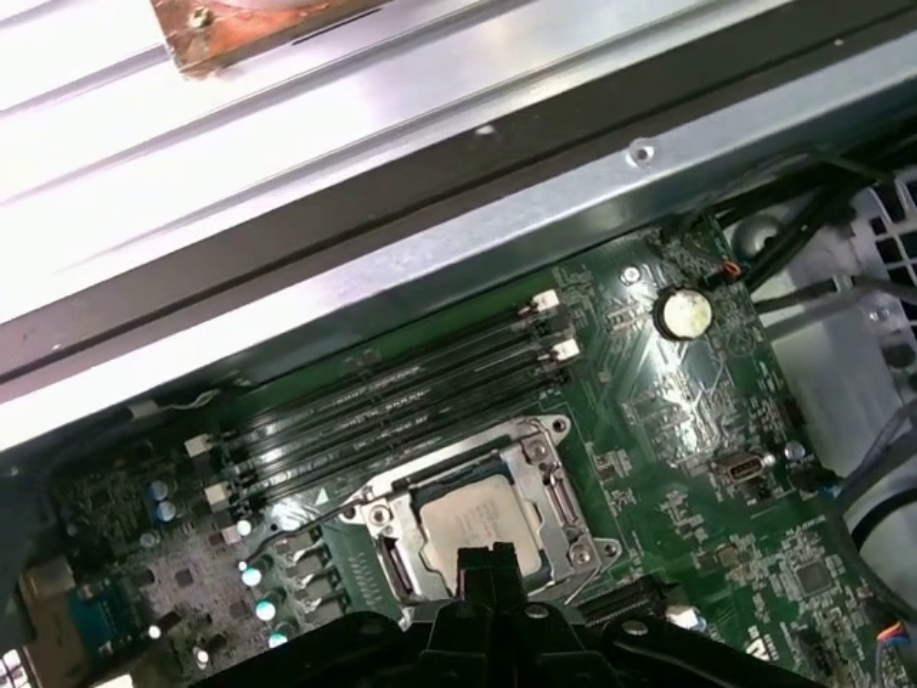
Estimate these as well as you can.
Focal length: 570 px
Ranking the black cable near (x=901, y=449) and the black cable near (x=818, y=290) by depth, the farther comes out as the black cable near (x=818, y=290).
